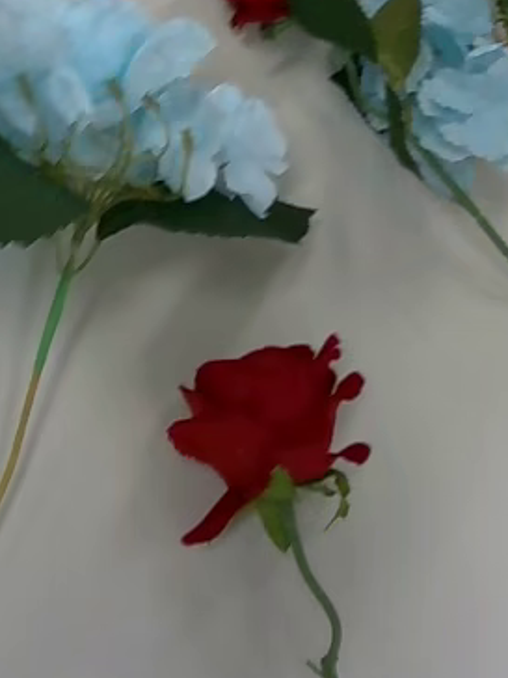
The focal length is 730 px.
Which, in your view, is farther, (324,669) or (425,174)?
(425,174)

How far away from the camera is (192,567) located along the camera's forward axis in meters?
0.346

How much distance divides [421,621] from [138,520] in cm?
15.9

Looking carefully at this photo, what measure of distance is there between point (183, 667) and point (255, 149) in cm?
22.9

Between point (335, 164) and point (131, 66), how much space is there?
16.8 centimetres

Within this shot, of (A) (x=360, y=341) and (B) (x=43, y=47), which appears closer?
(B) (x=43, y=47)

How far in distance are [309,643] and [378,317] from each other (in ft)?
0.540

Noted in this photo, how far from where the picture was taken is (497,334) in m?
0.434

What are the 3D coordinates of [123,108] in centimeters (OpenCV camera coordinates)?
(-5.0, -8.8, 27.1)

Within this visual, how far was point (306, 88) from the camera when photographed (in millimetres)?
402

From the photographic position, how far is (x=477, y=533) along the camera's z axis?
0.410m

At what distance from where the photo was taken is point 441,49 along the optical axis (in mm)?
365

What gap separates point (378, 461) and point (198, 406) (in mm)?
123

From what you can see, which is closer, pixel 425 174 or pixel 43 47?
pixel 43 47

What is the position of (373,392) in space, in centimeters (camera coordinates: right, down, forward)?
(6.4, 2.7, 39.4)

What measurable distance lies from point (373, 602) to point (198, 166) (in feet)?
0.765

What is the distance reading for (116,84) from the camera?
0.266 metres

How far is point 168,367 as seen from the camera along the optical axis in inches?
13.83

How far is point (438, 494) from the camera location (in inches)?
15.83

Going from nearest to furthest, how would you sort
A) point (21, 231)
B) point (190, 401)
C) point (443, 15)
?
point (21, 231), point (190, 401), point (443, 15)

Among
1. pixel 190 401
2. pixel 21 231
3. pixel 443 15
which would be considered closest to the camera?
pixel 21 231

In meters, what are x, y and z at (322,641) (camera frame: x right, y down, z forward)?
(0.033, 0.142, 0.367)

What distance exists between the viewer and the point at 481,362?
1.398ft
